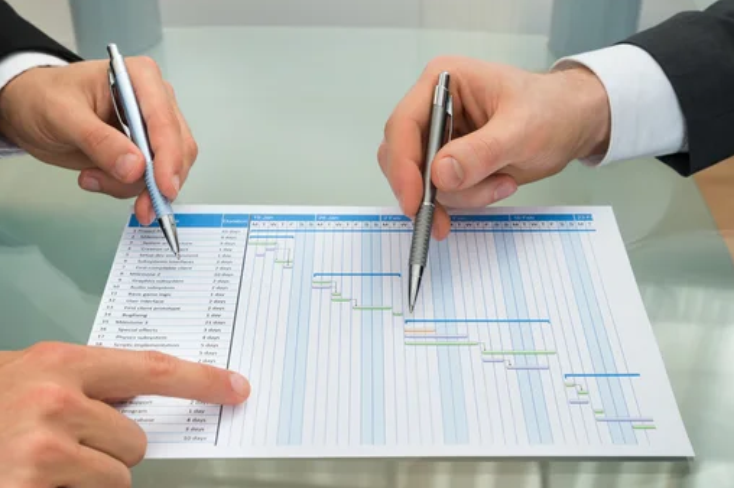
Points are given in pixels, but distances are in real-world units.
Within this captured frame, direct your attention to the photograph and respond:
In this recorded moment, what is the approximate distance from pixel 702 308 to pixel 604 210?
0.36 ft

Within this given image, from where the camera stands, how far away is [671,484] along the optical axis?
548 mm

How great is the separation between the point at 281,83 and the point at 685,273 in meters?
0.45

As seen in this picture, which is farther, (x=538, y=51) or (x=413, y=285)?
(x=538, y=51)

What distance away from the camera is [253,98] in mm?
877

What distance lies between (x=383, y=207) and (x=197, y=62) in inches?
13.2

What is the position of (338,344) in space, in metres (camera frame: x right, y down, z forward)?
(-0.02, 0.07, 0.60)

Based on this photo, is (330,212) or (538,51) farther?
(538,51)

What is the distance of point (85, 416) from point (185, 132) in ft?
0.94

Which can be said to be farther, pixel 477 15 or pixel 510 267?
pixel 477 15

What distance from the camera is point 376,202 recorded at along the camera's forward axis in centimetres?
73

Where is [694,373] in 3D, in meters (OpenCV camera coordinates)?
(0.24, 0.09, 0.62)

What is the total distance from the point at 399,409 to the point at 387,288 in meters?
0.11

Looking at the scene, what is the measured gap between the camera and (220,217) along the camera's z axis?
0.70m

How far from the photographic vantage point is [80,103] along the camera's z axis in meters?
0.67

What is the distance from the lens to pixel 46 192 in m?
0.78

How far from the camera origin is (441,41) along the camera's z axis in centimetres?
95

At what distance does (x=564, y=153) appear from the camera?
70 centimetres

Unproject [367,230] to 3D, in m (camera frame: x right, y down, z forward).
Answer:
(0.00, -0.01, 0.69)

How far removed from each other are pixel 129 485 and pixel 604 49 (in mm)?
524

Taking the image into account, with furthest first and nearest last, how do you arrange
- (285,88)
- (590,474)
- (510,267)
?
(285,88) → (510,267) → (590,474)

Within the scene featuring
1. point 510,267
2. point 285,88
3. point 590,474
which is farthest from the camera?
point 285,88

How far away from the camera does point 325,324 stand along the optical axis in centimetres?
61
